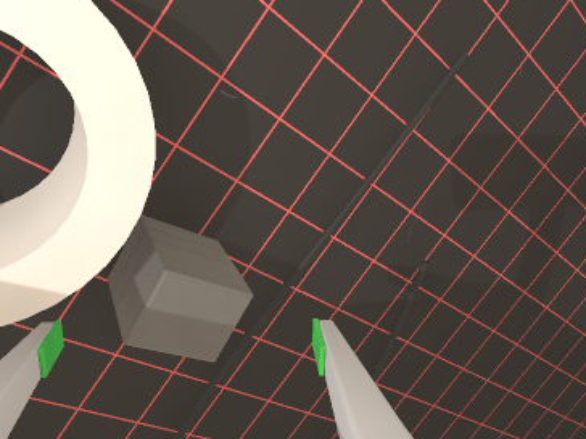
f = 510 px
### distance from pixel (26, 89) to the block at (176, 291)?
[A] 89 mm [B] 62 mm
[A]

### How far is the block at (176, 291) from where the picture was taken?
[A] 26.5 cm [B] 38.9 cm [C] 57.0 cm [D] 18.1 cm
[D]

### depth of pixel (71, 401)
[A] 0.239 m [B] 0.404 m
[A]

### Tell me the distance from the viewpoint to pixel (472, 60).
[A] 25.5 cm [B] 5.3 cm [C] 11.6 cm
[A]

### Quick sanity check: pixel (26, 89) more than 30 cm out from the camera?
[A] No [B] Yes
[A]

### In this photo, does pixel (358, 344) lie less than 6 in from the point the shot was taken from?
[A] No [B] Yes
[A]

